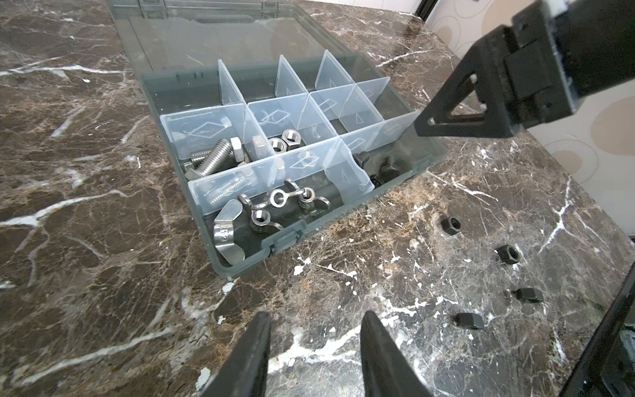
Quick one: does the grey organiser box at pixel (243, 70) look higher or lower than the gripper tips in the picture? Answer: Higher.
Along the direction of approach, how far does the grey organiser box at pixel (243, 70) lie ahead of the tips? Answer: Around 0.229 metres.
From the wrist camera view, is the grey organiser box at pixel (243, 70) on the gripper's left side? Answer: Yes.
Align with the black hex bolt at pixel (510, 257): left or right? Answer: Right.
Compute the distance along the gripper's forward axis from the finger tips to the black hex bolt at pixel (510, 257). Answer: Around 0.161 metres.
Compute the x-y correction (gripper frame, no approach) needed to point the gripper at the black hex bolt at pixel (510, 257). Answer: 0.254 metres right and 0.107 metres down.
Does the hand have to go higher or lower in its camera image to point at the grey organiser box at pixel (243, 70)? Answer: Up.
